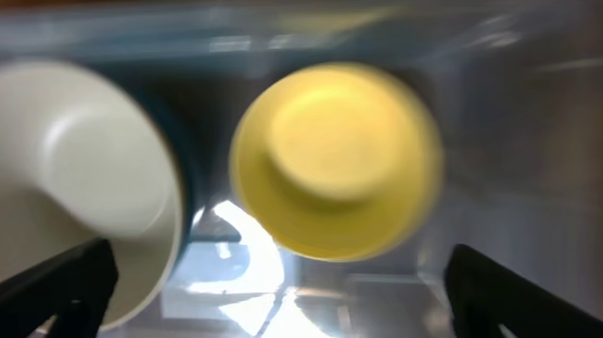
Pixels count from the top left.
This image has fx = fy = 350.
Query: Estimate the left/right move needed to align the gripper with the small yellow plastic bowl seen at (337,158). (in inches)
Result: Right 1.8 inches.
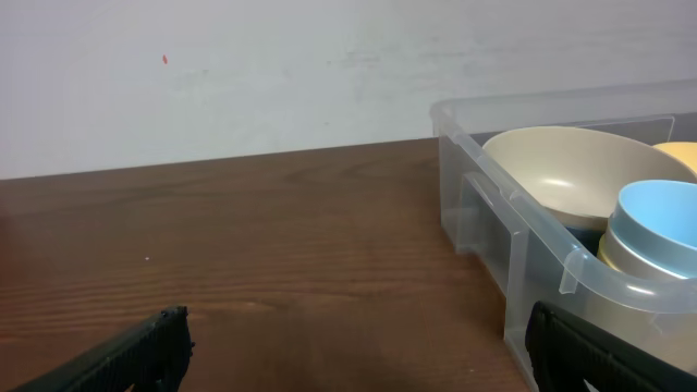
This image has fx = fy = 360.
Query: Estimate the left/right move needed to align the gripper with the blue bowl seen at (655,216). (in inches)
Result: Right 7.4 inches.
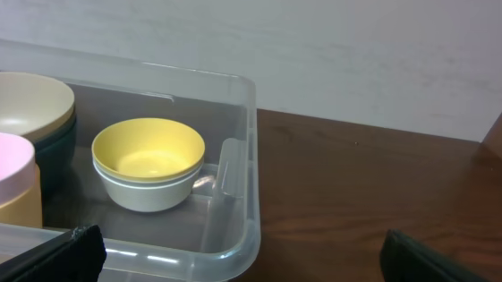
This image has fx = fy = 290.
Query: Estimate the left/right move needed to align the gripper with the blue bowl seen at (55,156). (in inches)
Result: Left 7.2 inches.
